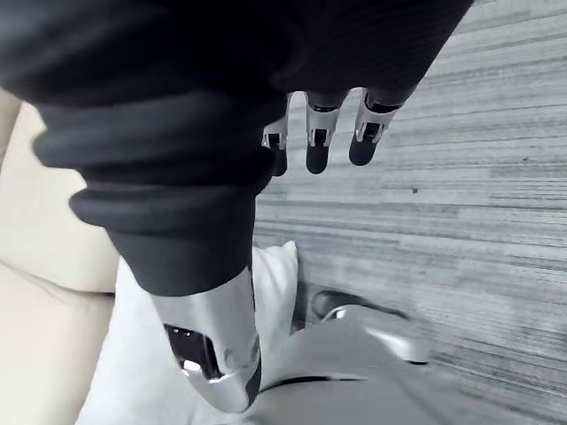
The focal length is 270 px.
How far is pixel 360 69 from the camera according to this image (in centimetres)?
7.3

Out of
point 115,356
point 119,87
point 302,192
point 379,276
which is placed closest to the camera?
point 119,87

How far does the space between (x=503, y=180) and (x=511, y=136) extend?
89 millimetres

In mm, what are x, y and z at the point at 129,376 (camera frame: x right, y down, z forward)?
(-225, 237, 410)

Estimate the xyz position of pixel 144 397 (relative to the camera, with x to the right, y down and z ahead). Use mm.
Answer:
(-203, 272, 413)

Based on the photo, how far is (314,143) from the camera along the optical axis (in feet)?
0.553

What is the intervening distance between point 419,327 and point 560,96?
1.657ft

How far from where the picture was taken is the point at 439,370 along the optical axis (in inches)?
18.69

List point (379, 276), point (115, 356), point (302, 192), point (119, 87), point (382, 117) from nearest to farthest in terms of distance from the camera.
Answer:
point (119, 87)
point (382, 117)
point (115, 356)
point (379, 276)
point (302, 192)

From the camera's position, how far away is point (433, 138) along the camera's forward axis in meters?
0.569

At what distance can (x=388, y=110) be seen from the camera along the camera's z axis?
0.419ft

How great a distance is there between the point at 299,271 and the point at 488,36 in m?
0.658

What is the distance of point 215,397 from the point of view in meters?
0.078

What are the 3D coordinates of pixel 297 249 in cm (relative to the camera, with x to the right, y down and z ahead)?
(5.1, 6.5, 65.4)

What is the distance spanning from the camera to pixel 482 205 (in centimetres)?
49.9

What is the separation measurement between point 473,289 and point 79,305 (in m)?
0.694

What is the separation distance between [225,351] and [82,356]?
0.526 metres

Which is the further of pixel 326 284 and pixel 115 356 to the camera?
pixel 326 284

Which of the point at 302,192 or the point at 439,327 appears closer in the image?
the point at 439,327

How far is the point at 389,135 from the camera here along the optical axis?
615 mm

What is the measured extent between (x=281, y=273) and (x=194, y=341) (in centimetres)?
56.6

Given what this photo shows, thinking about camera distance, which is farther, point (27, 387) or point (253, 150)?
point (27, 387)

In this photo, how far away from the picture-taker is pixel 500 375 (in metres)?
0.434
